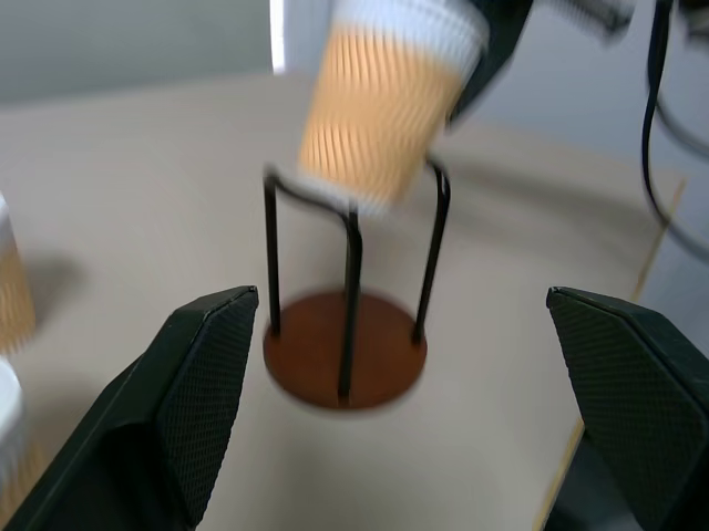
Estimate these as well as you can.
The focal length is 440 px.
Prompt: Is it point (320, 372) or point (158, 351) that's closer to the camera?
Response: point (158, 351)

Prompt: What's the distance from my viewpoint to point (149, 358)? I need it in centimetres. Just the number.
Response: 6.7

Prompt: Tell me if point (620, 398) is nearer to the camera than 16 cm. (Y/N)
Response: Y

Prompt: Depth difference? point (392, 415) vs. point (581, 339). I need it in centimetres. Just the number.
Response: 15.7

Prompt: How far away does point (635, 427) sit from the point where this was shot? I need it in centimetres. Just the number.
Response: 7.0

